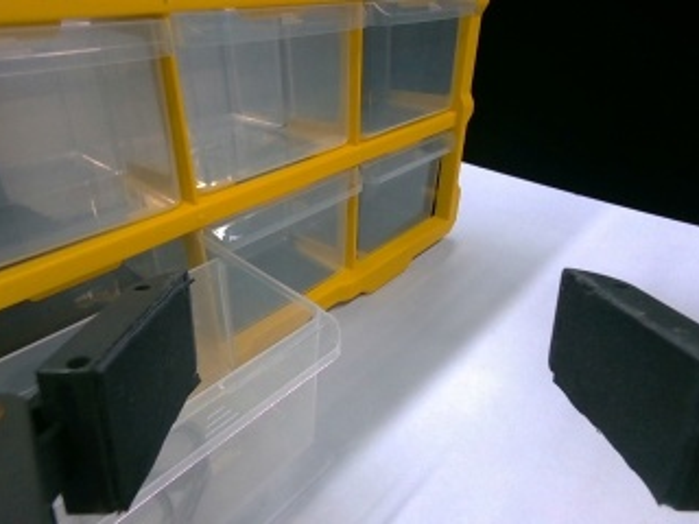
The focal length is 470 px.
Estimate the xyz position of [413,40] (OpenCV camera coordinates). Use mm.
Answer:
(43, -147, 313)

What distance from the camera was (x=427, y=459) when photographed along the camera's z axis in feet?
0.81

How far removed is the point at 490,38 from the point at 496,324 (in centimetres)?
57.6

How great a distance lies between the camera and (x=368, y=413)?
27.2 cm

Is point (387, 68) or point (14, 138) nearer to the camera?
point (14, 138)

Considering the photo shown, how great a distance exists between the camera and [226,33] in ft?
0.66

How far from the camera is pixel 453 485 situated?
0.23 metres

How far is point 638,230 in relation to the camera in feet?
1.52

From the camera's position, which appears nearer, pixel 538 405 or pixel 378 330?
pixel 538 405

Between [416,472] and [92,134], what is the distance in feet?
0.71

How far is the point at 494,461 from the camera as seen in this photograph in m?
0.25

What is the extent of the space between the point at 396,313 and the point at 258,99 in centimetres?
18.2

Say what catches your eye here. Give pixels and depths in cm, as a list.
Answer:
- drawer [256, 328]: 22.2 cm

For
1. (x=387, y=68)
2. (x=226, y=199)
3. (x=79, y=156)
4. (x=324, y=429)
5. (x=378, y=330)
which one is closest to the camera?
(x=79, y=156)

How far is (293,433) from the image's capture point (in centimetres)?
22.6

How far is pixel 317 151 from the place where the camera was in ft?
0.94

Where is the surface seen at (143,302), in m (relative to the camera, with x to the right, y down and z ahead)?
(-0.033, 0.007, 0.075)

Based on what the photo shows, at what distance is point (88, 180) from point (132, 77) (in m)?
0.04
